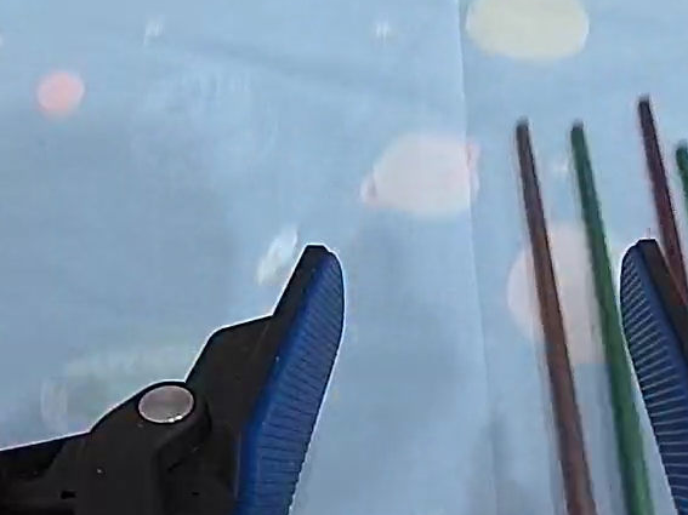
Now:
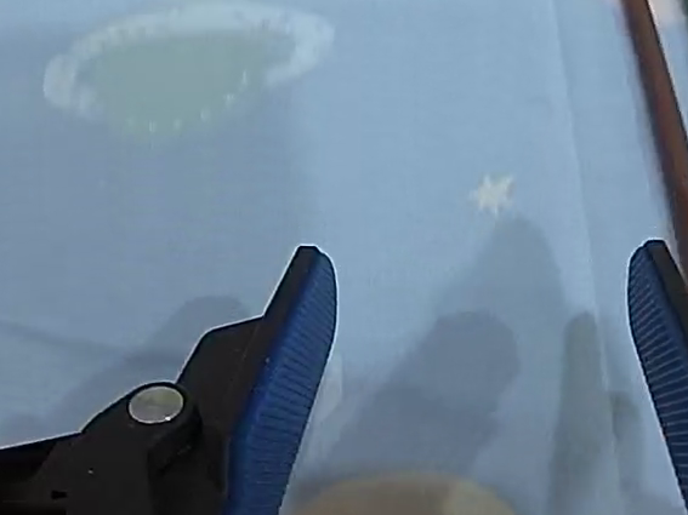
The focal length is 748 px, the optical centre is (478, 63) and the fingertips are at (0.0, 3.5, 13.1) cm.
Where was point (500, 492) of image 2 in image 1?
out of view
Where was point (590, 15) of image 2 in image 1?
[515, 360]
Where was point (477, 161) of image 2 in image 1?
[406, 500]
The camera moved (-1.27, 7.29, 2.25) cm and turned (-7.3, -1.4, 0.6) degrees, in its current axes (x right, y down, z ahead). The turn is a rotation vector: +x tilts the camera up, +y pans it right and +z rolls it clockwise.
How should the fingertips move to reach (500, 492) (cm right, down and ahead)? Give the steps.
Match in image 1: out of view, so can't triangulate
Depth by eye ≈ 12.5 cm
Right of the camera ≈ 0.4 cm
Down from the camera ≈ 8.2 cm
Offset = (right, down, depth) − fingertips = (0.4, 8.2, 12.5) − (0.0, 3.5, 13.1) = (0.4, 4.7, -0.6) cm
Would the fingertips close on that exact spot? no
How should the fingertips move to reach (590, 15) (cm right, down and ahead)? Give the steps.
Match in image 1: (515, 360)
Lens distortion: too large to triangulate
Depth by eye ≈ 19.5 cm
Right of the camera = (x − centre x) × depth / focal length = (590 − 478) × 19.5 / 748 = 2.9 cm
Down from the camera = (y − centre y) × depth / focal length = (15 − 63) × 19.5 / 748 = -1.3 cm
Offset = (right, down, depth) − fingertips = (2.9, -1.3, 19.5) − (0.0, 3.5, 13.1) = (2.9, -4.8, 6.4) cm
Would the fingertips close on that exact spot? no
